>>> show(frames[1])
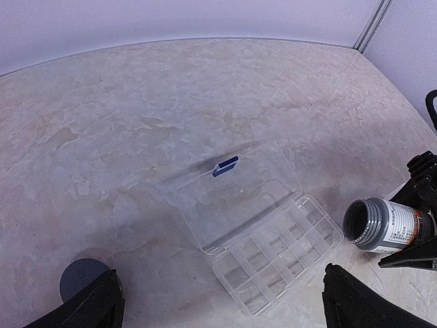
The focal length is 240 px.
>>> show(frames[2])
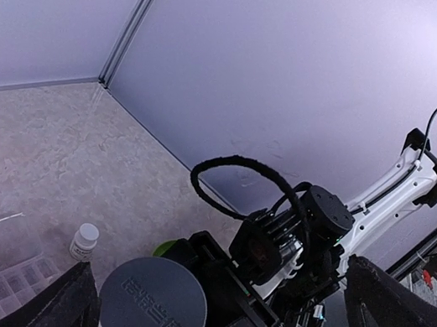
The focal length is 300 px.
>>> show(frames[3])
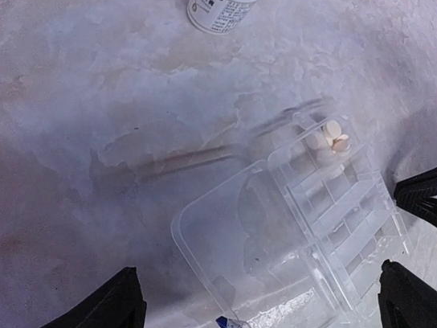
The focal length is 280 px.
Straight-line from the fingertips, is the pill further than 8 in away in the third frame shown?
No.

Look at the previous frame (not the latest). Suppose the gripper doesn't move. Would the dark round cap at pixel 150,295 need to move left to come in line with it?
No.

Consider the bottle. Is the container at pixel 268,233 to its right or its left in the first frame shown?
left

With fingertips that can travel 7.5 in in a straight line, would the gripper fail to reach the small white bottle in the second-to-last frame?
Yes.

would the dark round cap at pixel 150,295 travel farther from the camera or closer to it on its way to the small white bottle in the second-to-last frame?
farther

